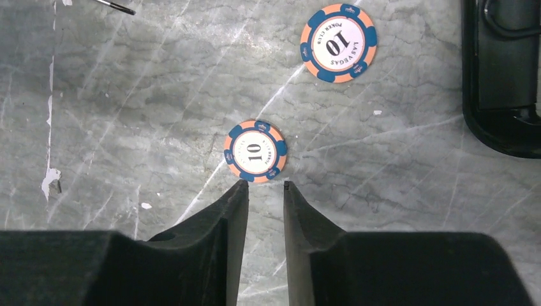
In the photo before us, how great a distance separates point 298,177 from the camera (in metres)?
0.175

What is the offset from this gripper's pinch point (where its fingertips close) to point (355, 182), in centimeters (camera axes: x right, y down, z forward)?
(5.5, 0.0, 2.0)

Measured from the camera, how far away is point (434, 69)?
0.145 m

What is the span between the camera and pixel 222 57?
0.164 metres

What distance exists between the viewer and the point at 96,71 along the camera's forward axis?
0.181 meters

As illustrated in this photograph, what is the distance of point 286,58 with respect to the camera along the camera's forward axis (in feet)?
0.516

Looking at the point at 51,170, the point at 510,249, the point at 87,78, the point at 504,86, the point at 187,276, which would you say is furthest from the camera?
the point at 51,170

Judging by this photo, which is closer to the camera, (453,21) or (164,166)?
(453,21)

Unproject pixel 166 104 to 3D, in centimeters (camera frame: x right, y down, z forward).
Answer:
(-7.1, -3.1, 17.9)

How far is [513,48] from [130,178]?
0.232 meters

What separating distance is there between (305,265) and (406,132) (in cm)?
13.2

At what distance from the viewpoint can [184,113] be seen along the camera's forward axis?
0.178 m

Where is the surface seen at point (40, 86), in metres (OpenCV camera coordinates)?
(-0.165, -0.046, 0.193)

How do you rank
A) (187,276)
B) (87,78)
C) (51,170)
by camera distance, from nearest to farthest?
(187,276), (87,78), (51,170)

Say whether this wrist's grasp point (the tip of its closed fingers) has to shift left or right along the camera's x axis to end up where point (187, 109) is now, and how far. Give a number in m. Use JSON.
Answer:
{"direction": "left", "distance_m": 0.051}

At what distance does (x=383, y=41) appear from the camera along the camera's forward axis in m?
0.146

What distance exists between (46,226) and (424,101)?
0.975ft

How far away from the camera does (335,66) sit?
0.495 ft

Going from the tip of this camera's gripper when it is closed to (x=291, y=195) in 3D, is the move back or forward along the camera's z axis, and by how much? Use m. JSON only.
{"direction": "back", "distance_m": 0.031}

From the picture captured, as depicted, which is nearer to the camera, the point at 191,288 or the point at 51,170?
the point at 191,288

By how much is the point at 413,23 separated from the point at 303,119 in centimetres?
7.5

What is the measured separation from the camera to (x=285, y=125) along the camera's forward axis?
0.551 ft

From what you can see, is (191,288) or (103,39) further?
(103,39)

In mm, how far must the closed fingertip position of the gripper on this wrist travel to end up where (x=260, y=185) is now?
33

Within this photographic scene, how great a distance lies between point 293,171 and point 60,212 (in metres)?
0.194

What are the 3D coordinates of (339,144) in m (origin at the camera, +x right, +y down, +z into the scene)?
(0.038, -0.004, 0.165)

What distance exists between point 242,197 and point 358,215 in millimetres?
86
